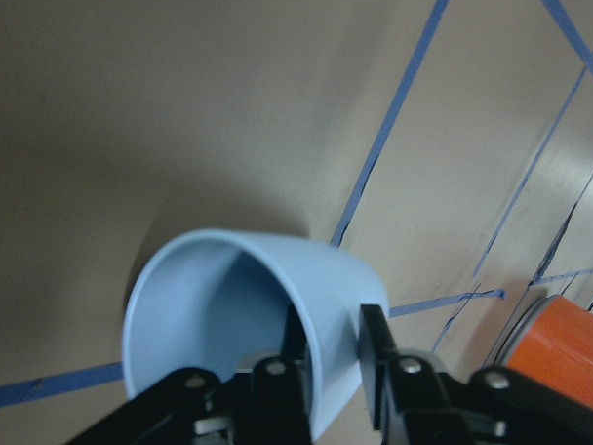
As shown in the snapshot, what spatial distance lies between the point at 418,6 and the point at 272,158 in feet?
0.322

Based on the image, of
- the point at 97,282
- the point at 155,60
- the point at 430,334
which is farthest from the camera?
the point at 430,334

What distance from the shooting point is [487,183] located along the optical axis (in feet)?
1.164

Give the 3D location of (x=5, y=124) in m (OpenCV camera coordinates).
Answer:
(-0.077, -0.026, 0.121)

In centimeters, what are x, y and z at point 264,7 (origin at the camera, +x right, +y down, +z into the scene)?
(-1.1, -7.3, 15.4)

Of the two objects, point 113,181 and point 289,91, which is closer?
point 113,181

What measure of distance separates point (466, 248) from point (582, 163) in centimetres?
22.7

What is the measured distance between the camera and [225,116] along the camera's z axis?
165mm

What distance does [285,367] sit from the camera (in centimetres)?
11.2

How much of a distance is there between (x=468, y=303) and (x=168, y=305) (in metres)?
0.372

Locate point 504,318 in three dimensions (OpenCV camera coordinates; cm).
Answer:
(28.2, 13.0, 61.6)

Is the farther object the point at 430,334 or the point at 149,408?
the point at 430,334

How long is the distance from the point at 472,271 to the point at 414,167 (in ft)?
0.667

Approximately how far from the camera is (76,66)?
125 millimetres

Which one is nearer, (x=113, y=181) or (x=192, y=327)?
(x=113, y=181)

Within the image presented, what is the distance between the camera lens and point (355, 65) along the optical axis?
196mm

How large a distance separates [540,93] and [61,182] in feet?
1.107

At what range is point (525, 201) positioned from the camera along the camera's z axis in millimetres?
435

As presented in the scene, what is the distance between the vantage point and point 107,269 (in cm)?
16.3

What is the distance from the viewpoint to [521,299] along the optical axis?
625 millimetres

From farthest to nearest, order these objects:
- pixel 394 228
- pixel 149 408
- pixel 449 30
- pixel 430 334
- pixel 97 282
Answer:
pixel 430 334 > pixel 394 228 > pixel 449 30 > pixel 97 282 > pixel 149 408

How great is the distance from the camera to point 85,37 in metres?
0.123

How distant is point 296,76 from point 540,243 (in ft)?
1.574
